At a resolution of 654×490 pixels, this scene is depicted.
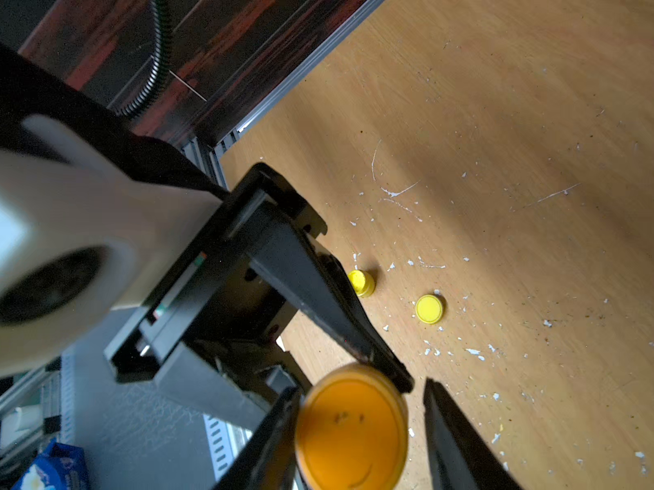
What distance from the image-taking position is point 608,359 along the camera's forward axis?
23.7cm

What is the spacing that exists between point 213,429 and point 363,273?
33.6cm

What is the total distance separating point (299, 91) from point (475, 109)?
1.090 feet

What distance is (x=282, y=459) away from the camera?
0.254 ft

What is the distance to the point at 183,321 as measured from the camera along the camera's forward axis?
111mm

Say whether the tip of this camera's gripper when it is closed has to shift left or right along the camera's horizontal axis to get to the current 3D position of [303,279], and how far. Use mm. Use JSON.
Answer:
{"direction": "left", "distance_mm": 19}

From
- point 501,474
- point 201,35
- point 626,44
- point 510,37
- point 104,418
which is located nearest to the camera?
point 501,474

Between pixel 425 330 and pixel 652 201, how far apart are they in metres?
0.265

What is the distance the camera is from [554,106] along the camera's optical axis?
30.9cm

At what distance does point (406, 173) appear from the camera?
389 millimetres

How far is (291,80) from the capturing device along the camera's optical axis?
590 mm

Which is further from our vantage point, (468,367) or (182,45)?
(182,45)

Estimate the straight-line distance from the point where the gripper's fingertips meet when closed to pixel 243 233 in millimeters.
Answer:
72

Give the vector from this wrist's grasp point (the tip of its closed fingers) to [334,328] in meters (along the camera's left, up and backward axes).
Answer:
(0.008, 0.021, -0.006)

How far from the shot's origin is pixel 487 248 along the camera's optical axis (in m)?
0.313

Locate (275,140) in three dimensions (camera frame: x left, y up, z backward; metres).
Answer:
(0.094, 0.189, -0.543)

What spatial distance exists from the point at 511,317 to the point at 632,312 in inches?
4.12

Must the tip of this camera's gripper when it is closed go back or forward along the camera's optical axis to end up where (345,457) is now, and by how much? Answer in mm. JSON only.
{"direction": "back", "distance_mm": 17}

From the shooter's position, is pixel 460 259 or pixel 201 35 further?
pixel 201 35

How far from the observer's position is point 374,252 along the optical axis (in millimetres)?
386

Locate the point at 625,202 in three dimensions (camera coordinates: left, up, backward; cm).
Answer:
(-31.5, 4.2, -25.5)

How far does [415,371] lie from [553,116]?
337mm

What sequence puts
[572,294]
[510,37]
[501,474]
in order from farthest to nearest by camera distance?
1. [510,37]
2. [572,294]
3. [501,474]

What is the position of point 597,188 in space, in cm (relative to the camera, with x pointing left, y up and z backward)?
(-29.8, 5.8, -27.0)

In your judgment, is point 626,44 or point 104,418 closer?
point 626,44

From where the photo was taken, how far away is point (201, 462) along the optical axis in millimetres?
449
